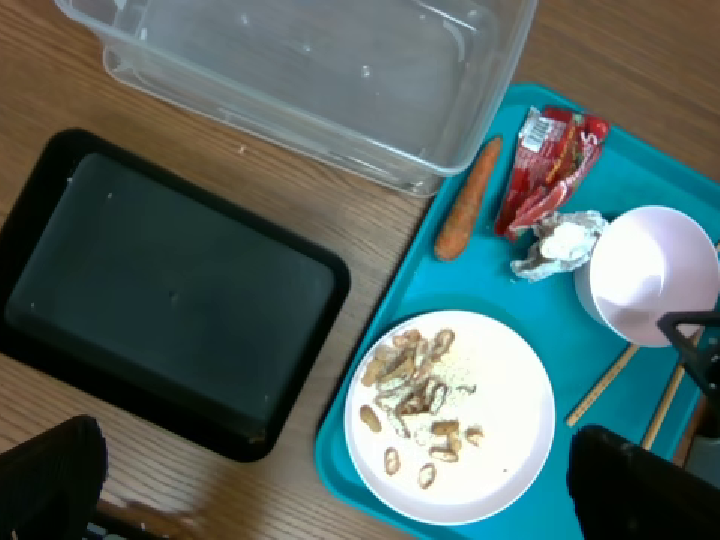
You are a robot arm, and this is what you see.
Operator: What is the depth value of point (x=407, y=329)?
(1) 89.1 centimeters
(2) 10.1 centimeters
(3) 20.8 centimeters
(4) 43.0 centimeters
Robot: 4
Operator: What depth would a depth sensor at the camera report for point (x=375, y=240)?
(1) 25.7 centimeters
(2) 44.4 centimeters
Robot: 2
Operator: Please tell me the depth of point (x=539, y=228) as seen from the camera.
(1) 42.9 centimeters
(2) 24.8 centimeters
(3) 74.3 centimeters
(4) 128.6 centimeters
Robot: 1
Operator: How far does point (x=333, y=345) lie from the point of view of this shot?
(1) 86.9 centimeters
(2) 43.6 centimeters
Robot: 2
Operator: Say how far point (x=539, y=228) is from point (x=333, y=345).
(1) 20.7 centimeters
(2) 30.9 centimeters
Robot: 1
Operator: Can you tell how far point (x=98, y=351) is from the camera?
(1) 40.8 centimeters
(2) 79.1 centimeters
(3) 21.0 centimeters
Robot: 1
